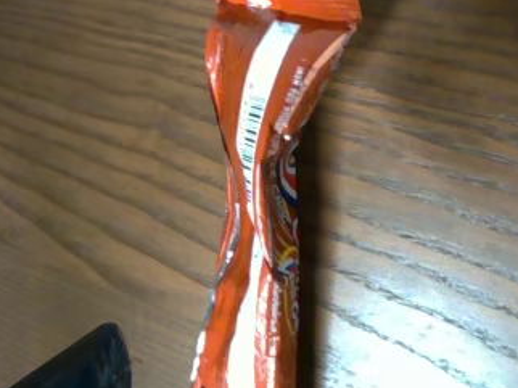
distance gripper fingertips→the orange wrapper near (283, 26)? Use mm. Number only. 89
